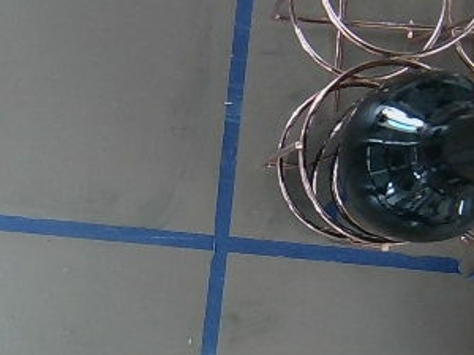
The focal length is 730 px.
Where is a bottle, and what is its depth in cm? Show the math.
Location: (433, 149)
Endpoints: (471, 81), (471, 227)
Apparent size = 227 - 81 = 146 px
Real size ~ 5.9 cm
Depth = focal length * real size / apparent size = 730 * 5.9 / 146 = 29.5 cm
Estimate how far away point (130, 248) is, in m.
0.461
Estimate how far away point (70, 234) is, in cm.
46.0
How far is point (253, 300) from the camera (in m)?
0.466
